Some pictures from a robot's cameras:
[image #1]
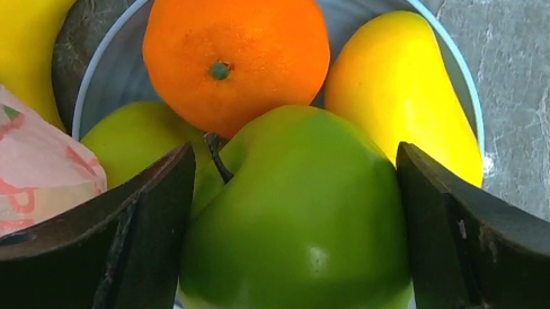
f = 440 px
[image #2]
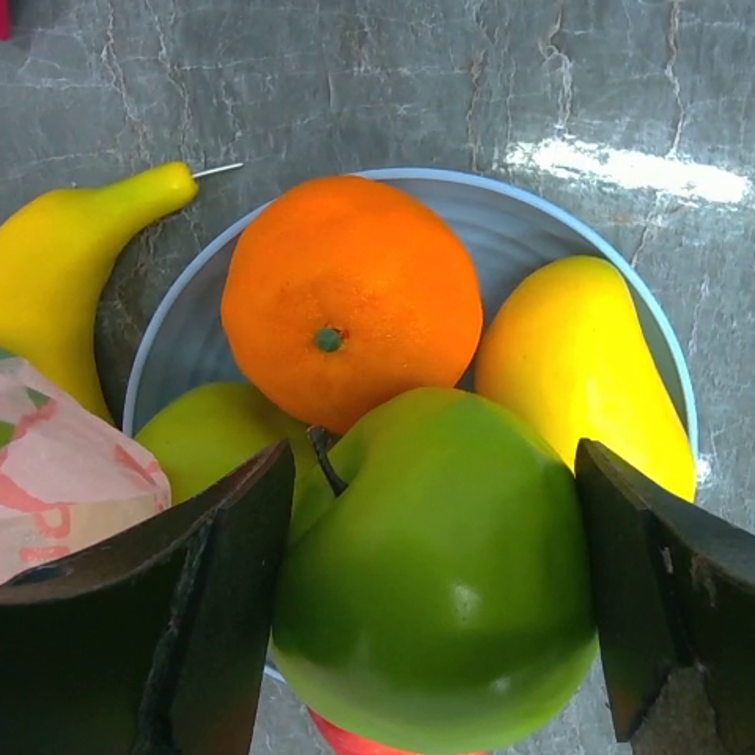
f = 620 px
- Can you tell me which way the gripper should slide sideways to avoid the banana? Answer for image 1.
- right
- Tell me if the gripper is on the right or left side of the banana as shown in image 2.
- right
